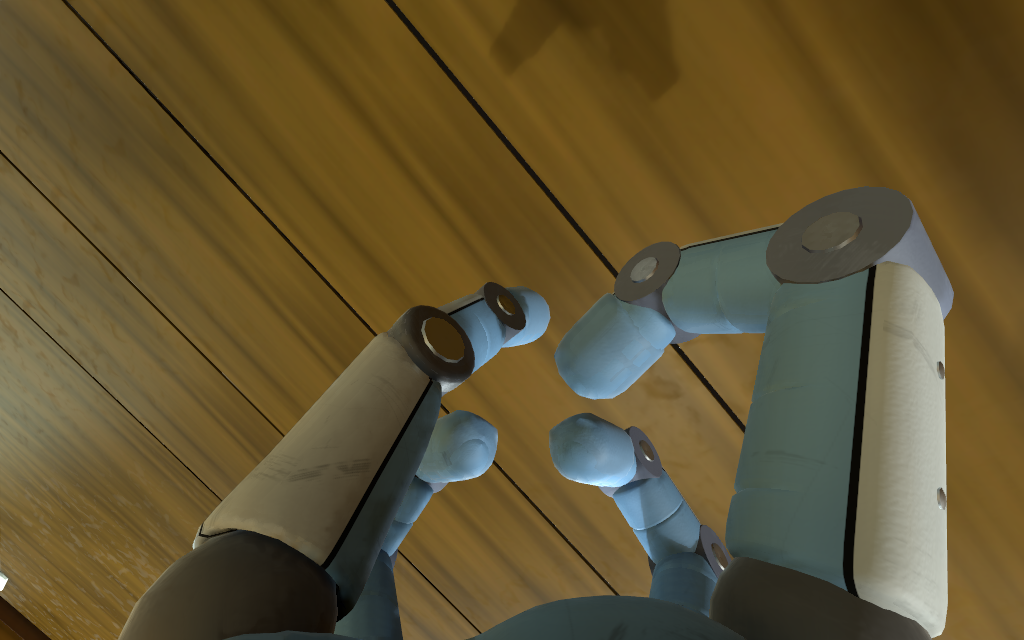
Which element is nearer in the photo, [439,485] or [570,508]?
[439,485]

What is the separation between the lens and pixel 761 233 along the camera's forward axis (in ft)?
0.23

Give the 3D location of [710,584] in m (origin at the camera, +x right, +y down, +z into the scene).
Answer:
(0.050, 0.066, 0.105)

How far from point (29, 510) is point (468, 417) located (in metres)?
1.41

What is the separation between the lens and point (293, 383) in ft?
1.68

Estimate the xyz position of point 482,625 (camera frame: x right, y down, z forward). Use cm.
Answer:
(-4.2, 43.0, 59.2)

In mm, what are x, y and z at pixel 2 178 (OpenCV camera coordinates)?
(-635, -176, 524)

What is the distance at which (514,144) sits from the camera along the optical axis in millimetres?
326

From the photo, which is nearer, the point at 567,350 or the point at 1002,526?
the point at 567,350

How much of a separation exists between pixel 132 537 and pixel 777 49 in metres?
1.24

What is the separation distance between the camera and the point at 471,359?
86 millimetres

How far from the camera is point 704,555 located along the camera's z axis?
0.11 meters

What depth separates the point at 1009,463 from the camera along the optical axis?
310mm

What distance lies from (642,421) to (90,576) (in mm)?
1369

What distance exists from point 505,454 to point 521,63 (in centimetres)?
36.3

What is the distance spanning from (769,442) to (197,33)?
0.52 metres

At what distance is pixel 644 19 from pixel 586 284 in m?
0.18

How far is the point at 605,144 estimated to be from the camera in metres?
0.31

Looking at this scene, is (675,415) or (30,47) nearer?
(675,415)

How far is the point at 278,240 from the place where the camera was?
432 mm

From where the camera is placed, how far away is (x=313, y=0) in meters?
0.33

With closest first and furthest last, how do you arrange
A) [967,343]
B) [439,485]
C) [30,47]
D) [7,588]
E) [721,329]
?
[721,329], [439,485], [967,343], [30,47], [7,588]

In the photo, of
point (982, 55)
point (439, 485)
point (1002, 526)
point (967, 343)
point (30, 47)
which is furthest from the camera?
point (30, 47)
